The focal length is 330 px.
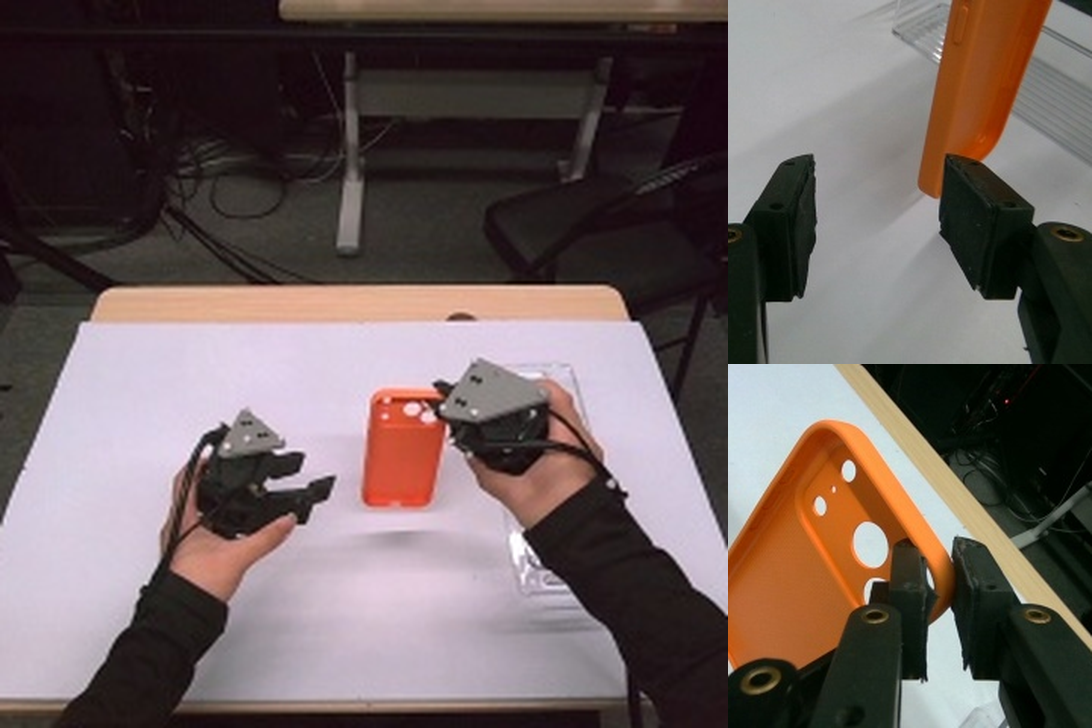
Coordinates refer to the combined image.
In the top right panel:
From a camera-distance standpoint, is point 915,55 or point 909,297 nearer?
point 909,297

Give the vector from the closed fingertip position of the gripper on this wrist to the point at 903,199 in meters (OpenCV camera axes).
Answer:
(0.002, 0.005, 0.113)

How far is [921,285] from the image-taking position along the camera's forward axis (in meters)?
0.195

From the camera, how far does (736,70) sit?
0.257 m

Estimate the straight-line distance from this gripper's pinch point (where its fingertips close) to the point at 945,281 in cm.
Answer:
10.6

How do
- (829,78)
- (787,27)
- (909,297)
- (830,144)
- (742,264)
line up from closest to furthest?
(742,264) → (909,297) → (830,144) → (829,78) → (787,27)

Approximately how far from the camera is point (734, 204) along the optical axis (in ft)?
0.631

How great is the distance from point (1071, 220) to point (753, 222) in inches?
9.21

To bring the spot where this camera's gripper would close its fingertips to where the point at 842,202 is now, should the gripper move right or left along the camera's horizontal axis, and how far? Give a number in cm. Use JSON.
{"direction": "left", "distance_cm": 3.7}

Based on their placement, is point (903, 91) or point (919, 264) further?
point (903, 91)

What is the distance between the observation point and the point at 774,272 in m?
0.074

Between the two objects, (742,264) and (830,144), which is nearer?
(742,264)

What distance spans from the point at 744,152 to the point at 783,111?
4.9 centimetres

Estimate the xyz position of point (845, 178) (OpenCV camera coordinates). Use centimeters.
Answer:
(-4.5, -0.3, 22.4)

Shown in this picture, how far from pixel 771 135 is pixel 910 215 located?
0.116m

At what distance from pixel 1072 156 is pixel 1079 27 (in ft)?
0.689

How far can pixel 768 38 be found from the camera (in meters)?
0.289

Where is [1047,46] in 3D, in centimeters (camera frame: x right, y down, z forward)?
(14.4, -14.5, 37.5)

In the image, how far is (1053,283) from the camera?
0.068 metres

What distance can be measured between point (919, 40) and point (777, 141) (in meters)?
0.189

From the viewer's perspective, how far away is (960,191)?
96mm

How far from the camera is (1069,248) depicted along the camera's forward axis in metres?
0.073

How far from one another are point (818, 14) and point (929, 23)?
0.385 feet

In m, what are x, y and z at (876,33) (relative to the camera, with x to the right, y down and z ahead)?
(-0.035, -0.149, 0.329)

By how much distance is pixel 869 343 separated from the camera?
170 millimetres

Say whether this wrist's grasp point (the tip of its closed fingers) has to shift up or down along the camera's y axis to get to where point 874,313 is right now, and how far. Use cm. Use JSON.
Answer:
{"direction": "down", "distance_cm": 6.6}

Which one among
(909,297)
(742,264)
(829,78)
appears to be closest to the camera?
(742,264)
